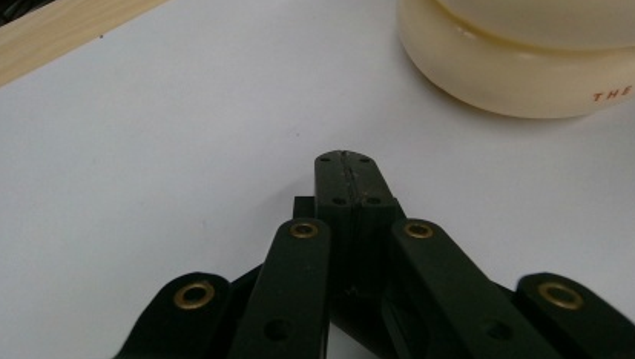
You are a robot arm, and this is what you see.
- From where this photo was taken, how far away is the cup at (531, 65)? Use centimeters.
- 10.2 centimeters.
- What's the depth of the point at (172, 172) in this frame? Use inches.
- 5.3 inches.
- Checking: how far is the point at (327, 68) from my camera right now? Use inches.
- 5.9 inches.
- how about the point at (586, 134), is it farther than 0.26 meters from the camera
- No.
